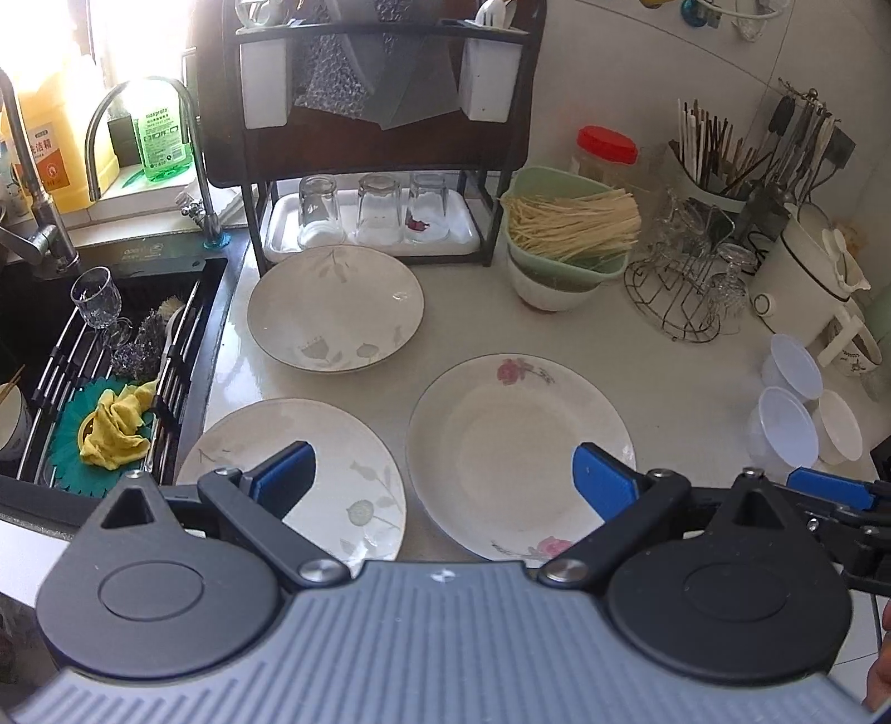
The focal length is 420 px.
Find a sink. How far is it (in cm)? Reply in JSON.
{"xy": [140, 279], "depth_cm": 45.8}
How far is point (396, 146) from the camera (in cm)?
46.2
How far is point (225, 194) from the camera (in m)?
0.522
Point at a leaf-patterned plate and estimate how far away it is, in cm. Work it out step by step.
Pixel: (334, 309)
Edges: (247, 319), (423, 298)
Size in the image = √((423 − 247)² + (319 − 298)²) = 177 px
Real size ≈ 18.4 cm
Depth = focal length × real size / size in the image = 420 × 18.4 / 177 = 43.7 cm
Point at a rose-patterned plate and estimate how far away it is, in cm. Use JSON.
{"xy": [518, 457], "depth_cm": 36.2}
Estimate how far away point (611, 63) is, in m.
0.466
